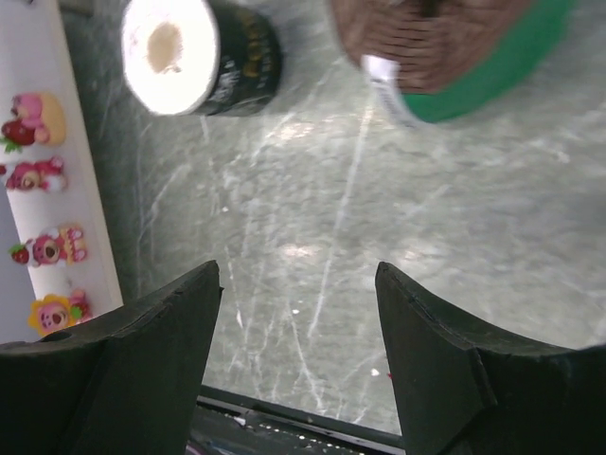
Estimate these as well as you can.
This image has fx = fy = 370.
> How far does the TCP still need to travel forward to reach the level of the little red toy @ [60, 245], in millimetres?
188 millimetres.
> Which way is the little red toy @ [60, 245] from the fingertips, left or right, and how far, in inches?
12.0 inches left.
